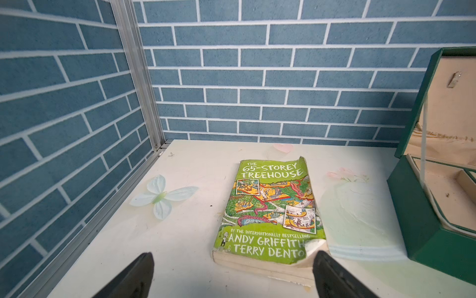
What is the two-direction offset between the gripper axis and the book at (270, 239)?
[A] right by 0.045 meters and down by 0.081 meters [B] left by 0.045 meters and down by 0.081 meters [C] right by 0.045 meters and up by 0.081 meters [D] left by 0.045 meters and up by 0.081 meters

[A] right by 0.045 meters and down by 0.081 meters

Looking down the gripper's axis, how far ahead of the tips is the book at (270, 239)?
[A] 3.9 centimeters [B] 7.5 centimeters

[B] 7.5 centimeters

